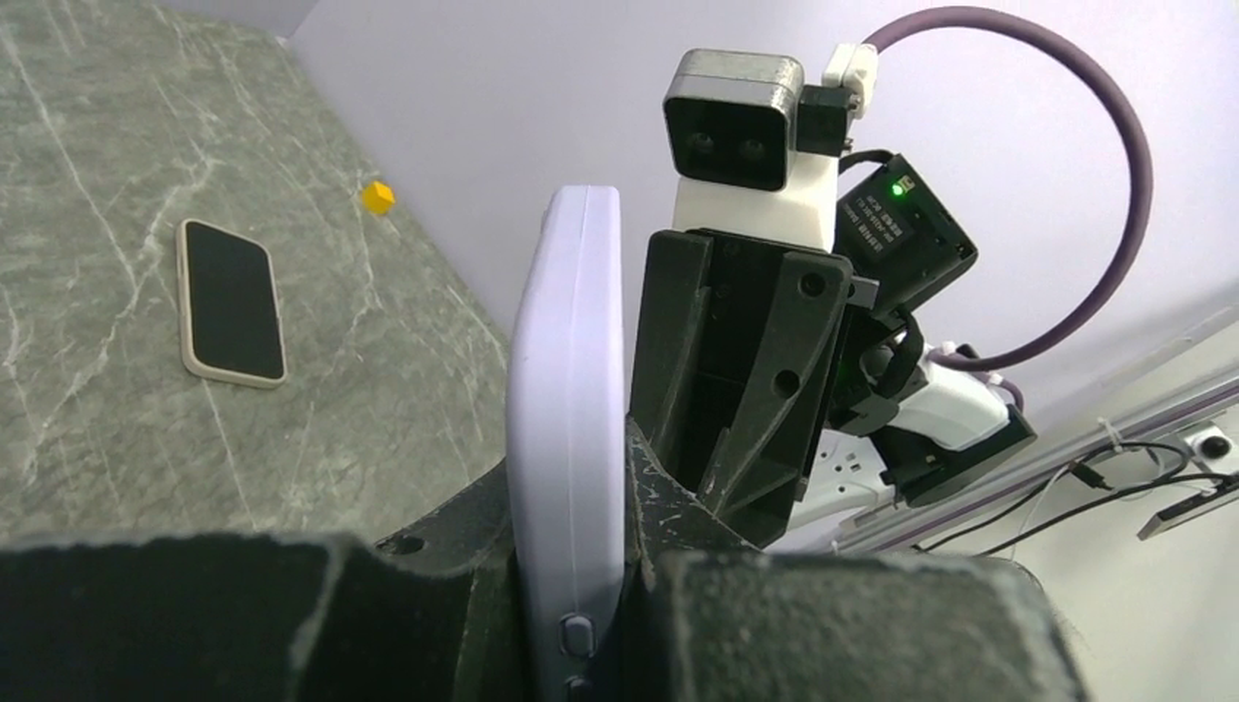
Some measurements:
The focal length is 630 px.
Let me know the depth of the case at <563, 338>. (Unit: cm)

7.8 cm

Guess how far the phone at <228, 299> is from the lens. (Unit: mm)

504 mm

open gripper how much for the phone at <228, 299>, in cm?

7.8 cm

